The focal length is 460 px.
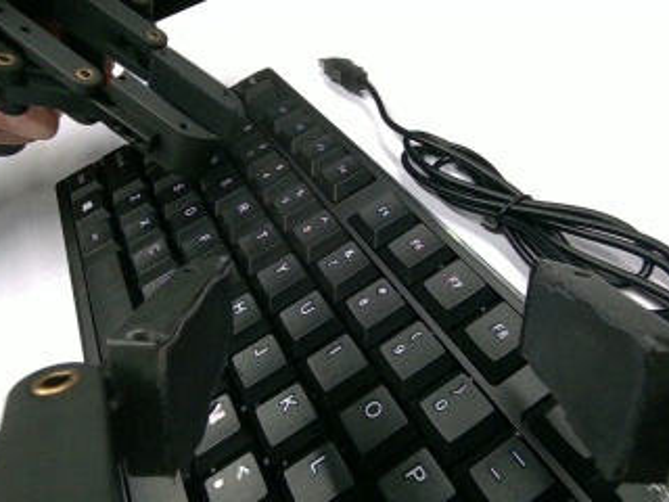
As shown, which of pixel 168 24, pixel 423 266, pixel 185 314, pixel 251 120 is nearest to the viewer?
pixel 185 314

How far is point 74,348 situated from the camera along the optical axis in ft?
0.581

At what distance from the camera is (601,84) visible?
20.6 centimetres

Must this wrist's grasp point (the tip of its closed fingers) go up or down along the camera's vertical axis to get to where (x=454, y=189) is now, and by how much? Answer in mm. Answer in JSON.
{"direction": "up", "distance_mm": 32}

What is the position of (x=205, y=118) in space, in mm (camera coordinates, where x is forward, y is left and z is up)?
(182, 52, 54)

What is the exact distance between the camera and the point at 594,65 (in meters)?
0.215

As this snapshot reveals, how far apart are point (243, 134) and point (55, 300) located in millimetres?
111

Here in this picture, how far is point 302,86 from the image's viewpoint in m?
0.262

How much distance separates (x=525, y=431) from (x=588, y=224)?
0.076 metres

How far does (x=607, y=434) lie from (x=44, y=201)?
27.3 cm

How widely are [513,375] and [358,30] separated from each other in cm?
24.5

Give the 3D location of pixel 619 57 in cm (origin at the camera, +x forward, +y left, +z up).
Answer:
(21.5, -13.5, 9.2)

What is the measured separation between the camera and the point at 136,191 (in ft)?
0.664

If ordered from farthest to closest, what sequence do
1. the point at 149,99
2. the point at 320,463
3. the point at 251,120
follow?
the point at 251,120
the point at 149,99
the point at 320,463

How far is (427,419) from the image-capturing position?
0.112 metres

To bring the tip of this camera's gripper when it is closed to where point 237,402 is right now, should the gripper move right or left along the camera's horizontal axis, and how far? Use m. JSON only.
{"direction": "left", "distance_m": 0.036}

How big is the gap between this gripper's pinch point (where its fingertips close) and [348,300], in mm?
28

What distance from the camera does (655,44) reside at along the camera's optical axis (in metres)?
0.215

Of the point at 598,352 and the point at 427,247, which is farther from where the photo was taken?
the point at 427,247

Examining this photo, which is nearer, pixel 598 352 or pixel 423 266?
pixel 598 352

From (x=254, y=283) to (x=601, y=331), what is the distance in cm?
11.1

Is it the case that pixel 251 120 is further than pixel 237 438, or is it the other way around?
pixel 251 120

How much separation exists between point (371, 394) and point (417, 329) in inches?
0.87

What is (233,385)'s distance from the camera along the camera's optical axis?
136mm

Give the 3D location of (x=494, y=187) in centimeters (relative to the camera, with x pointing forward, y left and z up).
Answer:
(17.1, -6.0, 2.4)

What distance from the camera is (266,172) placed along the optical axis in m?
0.186

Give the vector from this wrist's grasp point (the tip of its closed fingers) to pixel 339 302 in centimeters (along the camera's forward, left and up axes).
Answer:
(3.1, 0.7, -0.7)
